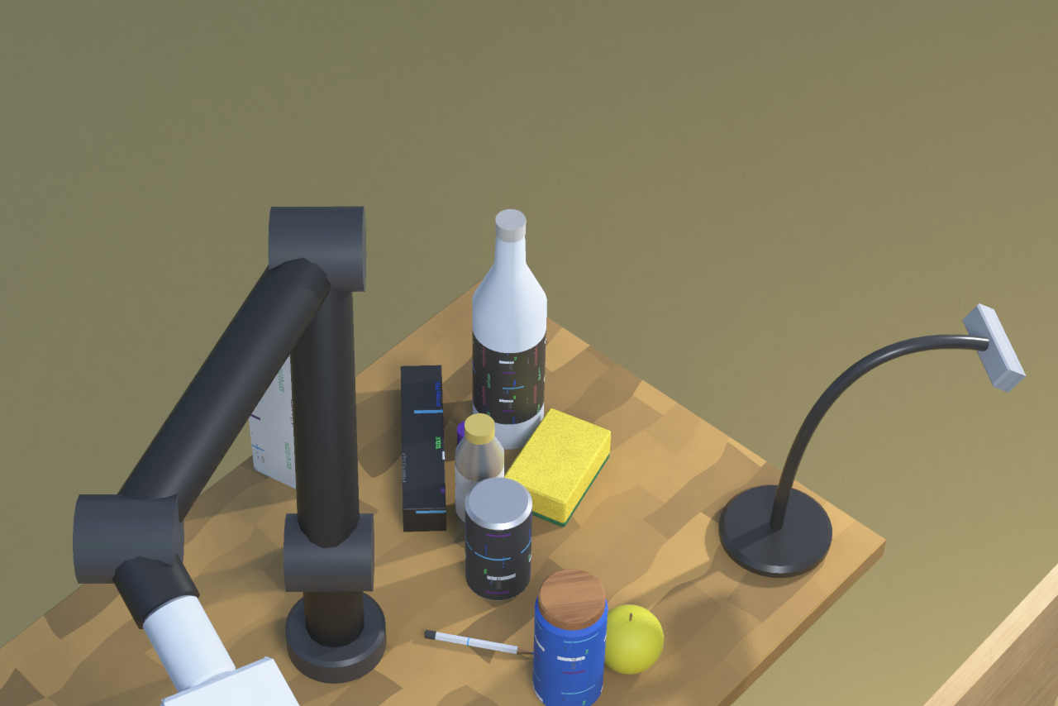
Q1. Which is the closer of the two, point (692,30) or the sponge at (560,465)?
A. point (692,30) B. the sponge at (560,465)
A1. B. the sponge at (560,465)

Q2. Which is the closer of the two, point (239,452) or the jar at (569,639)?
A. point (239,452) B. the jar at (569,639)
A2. B. the jar at (569,639)

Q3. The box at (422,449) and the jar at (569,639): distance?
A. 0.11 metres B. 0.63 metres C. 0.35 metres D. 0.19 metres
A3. C. 0.35 metres

